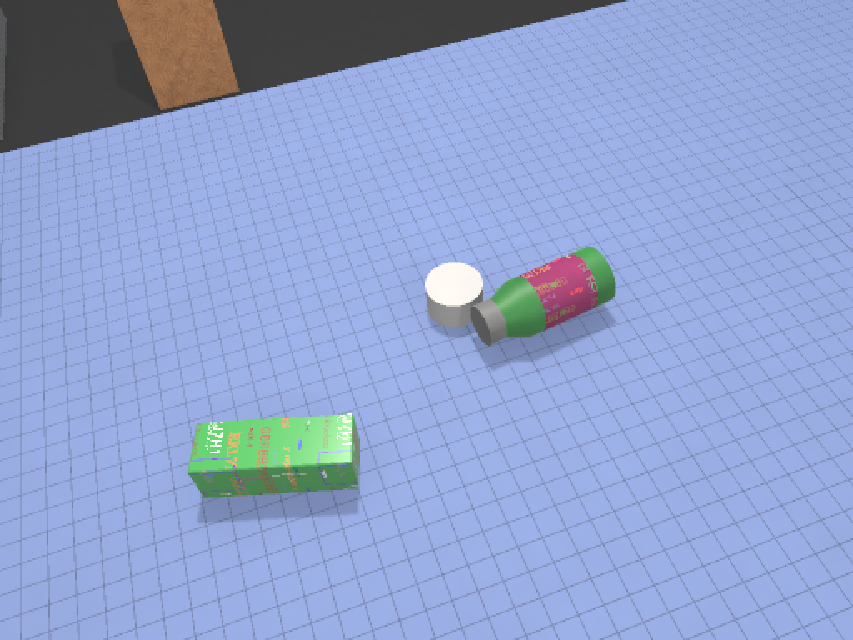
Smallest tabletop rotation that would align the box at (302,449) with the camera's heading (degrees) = 88
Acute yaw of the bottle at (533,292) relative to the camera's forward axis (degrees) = 67
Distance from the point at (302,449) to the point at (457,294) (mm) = 162
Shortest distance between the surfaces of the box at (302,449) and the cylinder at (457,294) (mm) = 111
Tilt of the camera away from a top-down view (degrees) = 38
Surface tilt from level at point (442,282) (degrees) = 0
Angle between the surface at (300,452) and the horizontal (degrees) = 0
